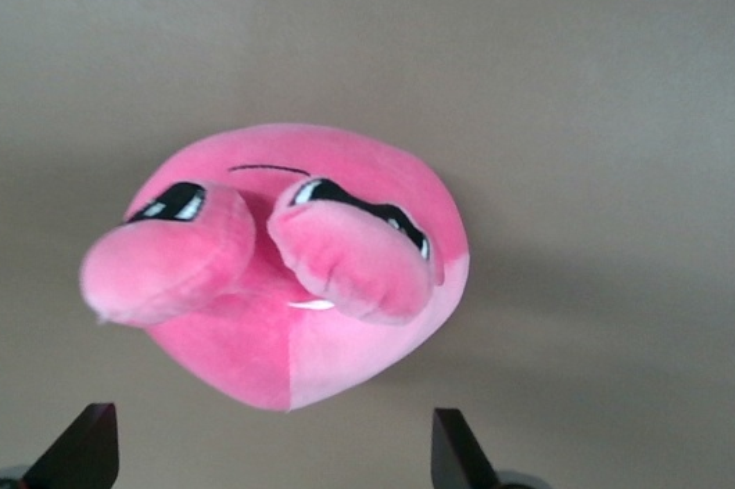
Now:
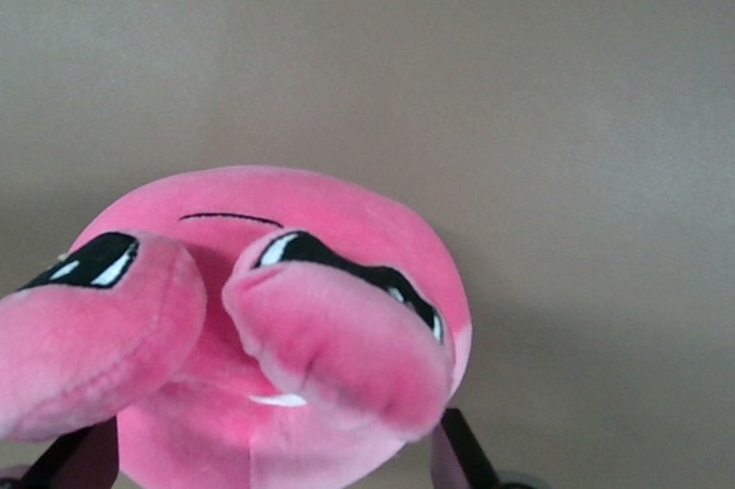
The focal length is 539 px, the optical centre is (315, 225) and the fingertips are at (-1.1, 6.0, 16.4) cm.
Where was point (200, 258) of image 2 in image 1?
[248, 200]
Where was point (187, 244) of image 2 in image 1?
[238, 190]
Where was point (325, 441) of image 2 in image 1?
[345, 337]
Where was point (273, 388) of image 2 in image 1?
[305, 294]
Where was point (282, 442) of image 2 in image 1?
[313, 337]
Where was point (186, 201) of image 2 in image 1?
[232, 156]
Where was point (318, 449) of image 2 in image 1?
[341, 343]
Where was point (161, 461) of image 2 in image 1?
[221, 356]
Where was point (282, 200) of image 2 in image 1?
[309, 153]
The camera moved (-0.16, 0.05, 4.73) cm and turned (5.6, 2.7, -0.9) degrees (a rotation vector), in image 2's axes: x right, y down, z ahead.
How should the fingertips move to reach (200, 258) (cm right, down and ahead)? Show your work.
Same point in image 1: (248, 200)
Lens distortion: small
Without the rotation = (248, 200) rotated by (-5.6, -2.7, 0.9) degrees = (222, 251)
Shift in x = 222 − 200 = 22 px
Pixels from centre = 222 − 315 = -93 px
Depth = (focal length × move right − pixels from centre × move ahead) / shift = (539 × (-0.16) − (-93) × 4.73) / 22 = (-86.24 − (-439.89)) / 22 = 353.65 / 22 = 16.1 cm
Right of the camera = (x − centre x) × depth / focal length = (200 − 315) × 16.1 / 539 = -3.4 cm
Down from the camera = (y − centre y) × depth / focal length = (258 − 225) × 16.1 / 539 = 1.0 cm
Offset = (right, down, depth) − fingertips = (-3.4, 1.0, 16.1) − (-1.1, 6.0, 16.4) = (-2.3, -5.0, -0.3) cm
Is that point where the fingertips would close? no
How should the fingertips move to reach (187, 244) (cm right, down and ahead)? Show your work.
Same point in image 1: (238, 190)
Lens distortion: small
Without the rotation = (238, 190) rotated by (-5.6, -2.7, 0.9) degrees = (212, 241)
Shift in x = 212 − 187 = 25 px
Pixels from centre = 212 − 315 = -103 px
Depth = (focal length × move right − pixels from centre × move ahead) / shift = (539 × (-0.16) − (-103) × 4.73) / 25 = (-86.24 − (-487.19)) / 25 = 400.95 / 25 = 16.0 cm
Right of the camera = (x − centre x) × depth / focal length = (187 − 315) × 16.0 / 539 = -3.8 cm
Down from the camera = (y − centre y) × depth / focal length = (244 − 225) × 16.0 / 539 = 0.6 cm
Offset = (right, down, depth) − fingertips = (-3.8, 0.6, 16.0) − (-1.1, 6.0, 16.4) = (-2.7, -5.4, -0.4) cm
Is that point where the fingertips would close? no
